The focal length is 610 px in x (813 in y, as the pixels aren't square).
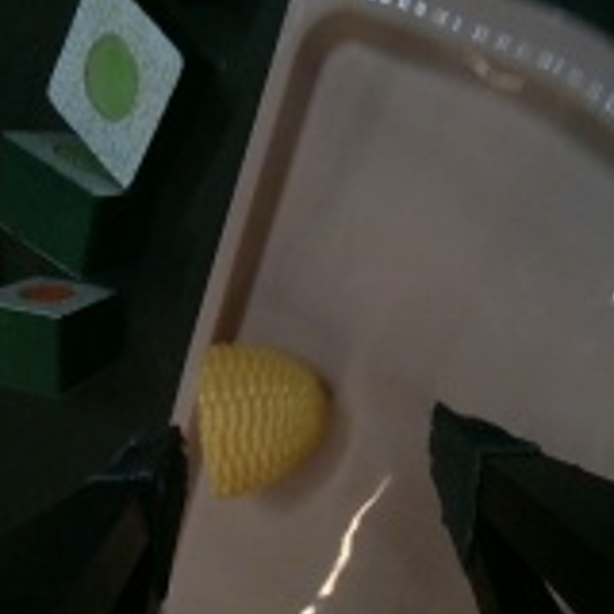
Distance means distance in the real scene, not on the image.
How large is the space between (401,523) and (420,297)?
0.058 metres

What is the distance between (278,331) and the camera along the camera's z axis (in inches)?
8.13

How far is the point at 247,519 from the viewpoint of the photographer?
0.721 ft

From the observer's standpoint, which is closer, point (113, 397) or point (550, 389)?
point (550, 389)

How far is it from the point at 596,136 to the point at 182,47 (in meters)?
0.119

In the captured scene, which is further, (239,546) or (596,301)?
(239,546)

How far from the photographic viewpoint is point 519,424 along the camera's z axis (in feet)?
0.611

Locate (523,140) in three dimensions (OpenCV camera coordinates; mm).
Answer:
(61, -35, 177)

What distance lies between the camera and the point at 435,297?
0.621 ft

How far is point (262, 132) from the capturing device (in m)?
0.190

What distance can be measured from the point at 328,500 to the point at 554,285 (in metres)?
0.090

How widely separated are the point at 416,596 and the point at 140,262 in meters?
0.133

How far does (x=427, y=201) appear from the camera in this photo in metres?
0.187

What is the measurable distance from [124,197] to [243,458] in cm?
7.2

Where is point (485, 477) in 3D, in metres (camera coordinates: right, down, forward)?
(0.034, 0.025, 0.115)

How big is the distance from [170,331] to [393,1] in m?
0.112

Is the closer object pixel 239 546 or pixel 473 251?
pixel 473 251

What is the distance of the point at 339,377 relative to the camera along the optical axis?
202 millimetres

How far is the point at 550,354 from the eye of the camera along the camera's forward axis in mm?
181

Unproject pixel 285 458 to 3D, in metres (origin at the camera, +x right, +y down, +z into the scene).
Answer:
(-0.007, 0.036, 0.190)

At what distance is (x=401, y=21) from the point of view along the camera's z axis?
18.0cm
